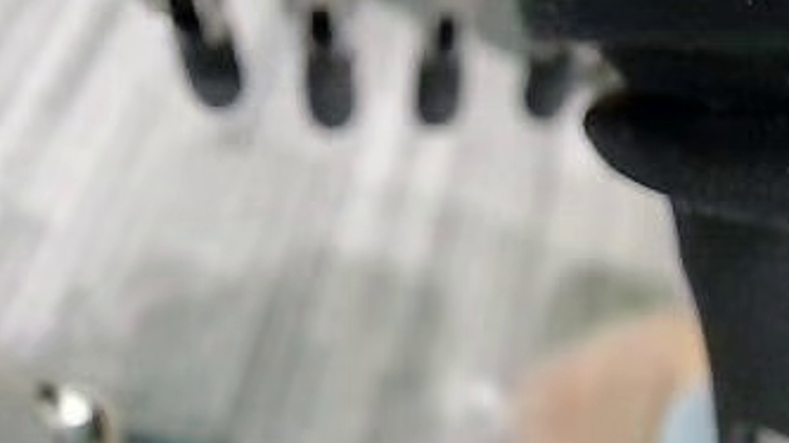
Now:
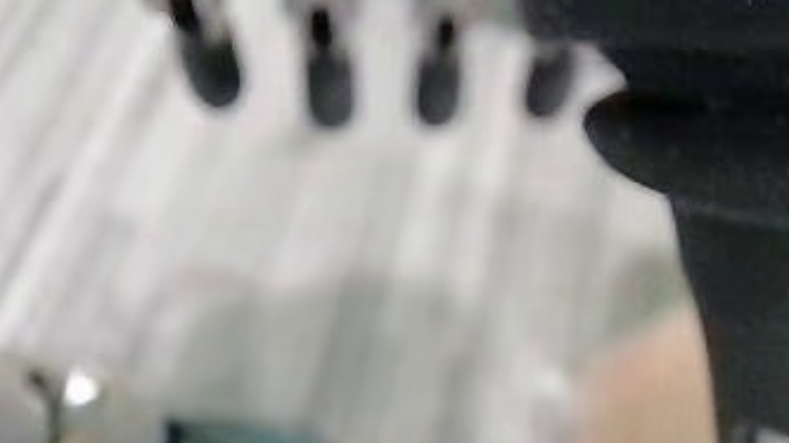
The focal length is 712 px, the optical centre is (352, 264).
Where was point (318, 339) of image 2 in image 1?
[241, 348]
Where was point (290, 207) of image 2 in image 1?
[216, 208]
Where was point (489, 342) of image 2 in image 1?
[421, 352]
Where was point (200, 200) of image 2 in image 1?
[119, 198]
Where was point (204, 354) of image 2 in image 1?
[117, 362]
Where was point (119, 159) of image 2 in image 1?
[32, 153]
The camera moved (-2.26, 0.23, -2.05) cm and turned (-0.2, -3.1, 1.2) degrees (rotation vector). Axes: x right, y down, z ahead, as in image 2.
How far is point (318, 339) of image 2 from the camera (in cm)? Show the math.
Match in image 1: (241, 348)
Lens distortion: small
With the camera's turn undone = (241, 348) rotated by (0.2, 3.1, -1.2) degrees = (282, 347)
Parallax in x = 282 - 318 = -36 px
Pixels from centre = 282 - 352 = -70 px
Depth = (focal length × move right - pixels from centre × move ahead) / parallax = (712 × (-2.26) - (-70) × (-2.05)) / (-36) = (-1609.12 - 143.5) / (-36) = -1752.62 / (-36) = 48.7 cm
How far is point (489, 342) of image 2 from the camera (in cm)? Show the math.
Match in image 1: (421, 352)
Lens distortion: small
With the camera's turn undone = (421, 352) rotated by (0.2, 3.1, -1.2) degrees = (462, 348)
Parallax in x = 462 - 489 = -27 px
Pixels from centre = 462 - 352 = 110 px
Depth = (focal length × move right - pixels from centre × move ahead) / parallax = (712 × (-2.26) - 110 × (-2.05)) / (-27) = (-1609.12 - (-225.5)) / (-27) = -1383.62 / (-27) = 51.2 cm
